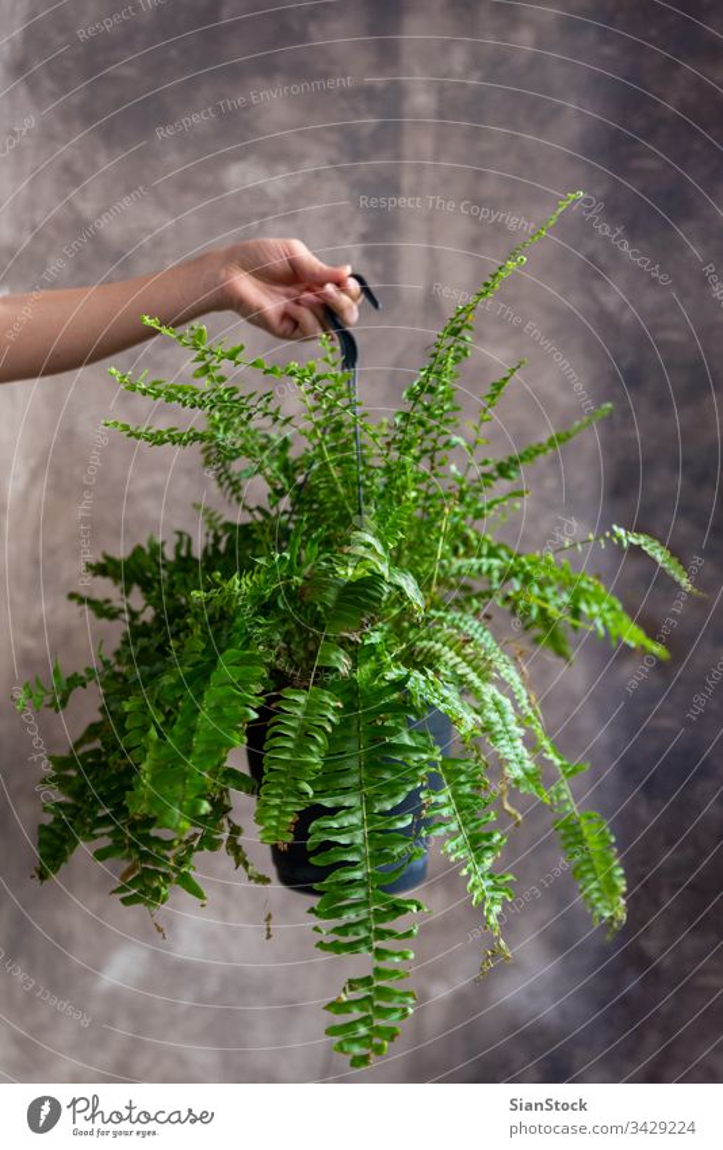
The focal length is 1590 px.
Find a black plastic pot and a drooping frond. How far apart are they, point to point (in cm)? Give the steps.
Black plastic pot: pixel (298, 851), depth ≈ 122.9 cm
Drooping frond: pixel (360, 858), depth ≈ 107.1 cm
Gap across the image ≈ 5.3 cm
Depth gap = 122.9 - 107.1 = 15.8 cm
Total distance = √(gap across the image² + depth gap²) = √(5.3² + 15.8²) = 16.7 cm
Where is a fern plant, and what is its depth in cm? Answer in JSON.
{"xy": [337, 661], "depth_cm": 111.7}
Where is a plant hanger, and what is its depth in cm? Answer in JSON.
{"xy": [349, 366], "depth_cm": 126.7}
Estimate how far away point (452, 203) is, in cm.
166.4
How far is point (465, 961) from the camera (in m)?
1.655
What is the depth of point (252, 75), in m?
1.584
